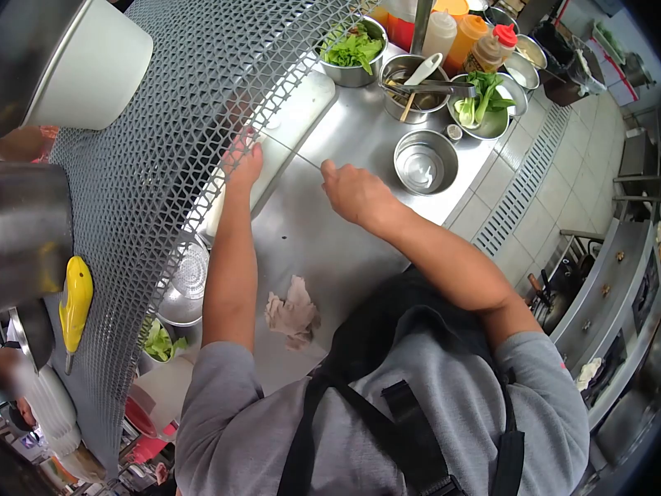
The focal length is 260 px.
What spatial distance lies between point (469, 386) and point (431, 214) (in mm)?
399

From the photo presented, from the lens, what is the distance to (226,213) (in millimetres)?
413

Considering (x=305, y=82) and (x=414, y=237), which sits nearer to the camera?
(x=414, y=237)

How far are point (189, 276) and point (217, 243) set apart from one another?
24.6cm

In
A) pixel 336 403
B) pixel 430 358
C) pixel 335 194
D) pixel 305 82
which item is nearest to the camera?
pixel 336 403

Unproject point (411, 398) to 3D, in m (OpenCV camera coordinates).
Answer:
(0.071, 0.128, 0.183)

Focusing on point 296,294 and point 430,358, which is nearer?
point 430,358

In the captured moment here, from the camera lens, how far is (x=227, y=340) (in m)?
0.293

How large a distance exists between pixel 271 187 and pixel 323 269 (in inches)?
8.47

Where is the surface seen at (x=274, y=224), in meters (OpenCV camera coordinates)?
(-0.124, -0.052, 0.557)

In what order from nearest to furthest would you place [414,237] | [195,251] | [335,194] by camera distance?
1. [414,237]
2. [335,194]
3. [195,251]

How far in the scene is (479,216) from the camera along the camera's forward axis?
1257mm

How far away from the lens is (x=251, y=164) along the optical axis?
44.0 cm

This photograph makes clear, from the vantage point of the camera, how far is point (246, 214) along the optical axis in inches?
16.60

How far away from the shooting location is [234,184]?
1.391 feet

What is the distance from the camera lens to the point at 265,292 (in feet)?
1.891

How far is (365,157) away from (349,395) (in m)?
0.440

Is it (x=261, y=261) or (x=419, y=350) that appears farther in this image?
(x=261, y=261)

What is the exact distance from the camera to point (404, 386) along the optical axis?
20.0 cm

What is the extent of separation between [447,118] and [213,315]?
0.595 meters

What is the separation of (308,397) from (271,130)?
0.498 meters

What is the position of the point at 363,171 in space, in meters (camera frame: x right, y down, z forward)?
(0.047, -0.107, 0.349)

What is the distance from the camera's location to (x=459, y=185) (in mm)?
502
